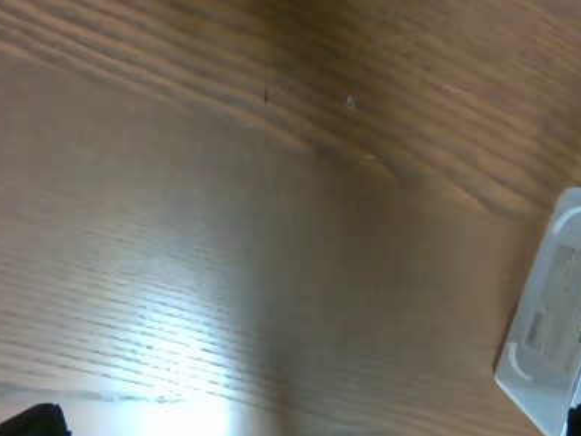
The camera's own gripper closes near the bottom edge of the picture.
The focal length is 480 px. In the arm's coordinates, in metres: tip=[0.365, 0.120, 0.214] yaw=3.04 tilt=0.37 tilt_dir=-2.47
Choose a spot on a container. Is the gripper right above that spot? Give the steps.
Container: pixel (572, 308)
Spot straight below the gripper: (244, 238)
Offset right in the picture ~ 0.203 m
Offset up in the picture ~ -0.043 m
Picture right, in the arm's axes = (cos(yaw), sin(yaw)) = (cos(3.04), sin(3.04)) = (-0.995, 0.101)
Picture up, in the arm's axes = (-sin(yaw), cos(yaw)) = (-0.101, -0.995)
Move = offset right * picture right + offset up * picture up = 0.203 * (-0.995, 0.101) + (-0.043) * (-0.101, -0.995) = (-0.198, 0.063) m
New position = tip + move = (0.365, 0.120) + (-0.198, 0.063) = (0.167, 0.183) m
Distance to move = sqrt((-0.198)**2 + 0.063**2) = 0.208 m
Lined up (within 0.02 m)? 0.208 >= 0.02, so no
